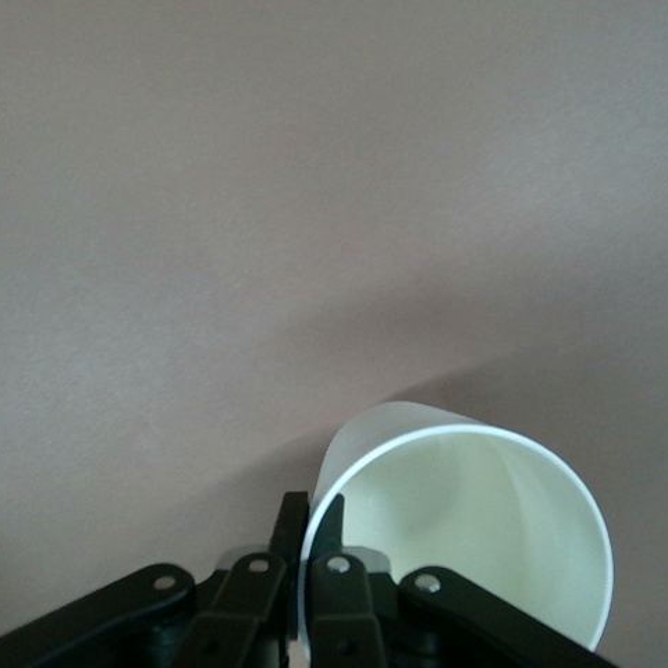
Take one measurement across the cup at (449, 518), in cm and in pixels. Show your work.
True size ≈ 7.3 cm
Edges: (314, 500), (609, 540)
Size in the image = √((609 - 314)² + (540 - 500)²) = 298 px
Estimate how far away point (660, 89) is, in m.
0.250
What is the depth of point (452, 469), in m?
0.204
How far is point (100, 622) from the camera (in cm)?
9.7
